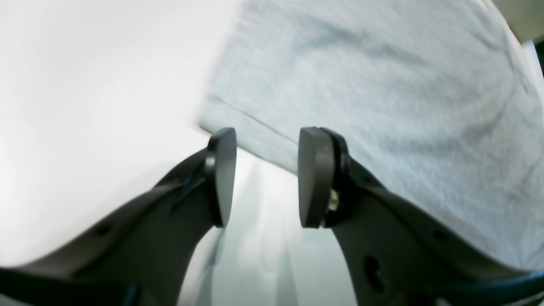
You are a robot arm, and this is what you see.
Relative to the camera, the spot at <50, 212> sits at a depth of 11.3 centimeters.
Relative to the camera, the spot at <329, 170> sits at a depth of 8.3 centimeters.
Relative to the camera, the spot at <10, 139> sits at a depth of 11.2 centimeters.
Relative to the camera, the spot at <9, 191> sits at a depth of 10.8 centimeters.
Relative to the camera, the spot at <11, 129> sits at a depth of 11.3 centimeters.
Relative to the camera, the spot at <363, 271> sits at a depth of 7.7 centimeters.
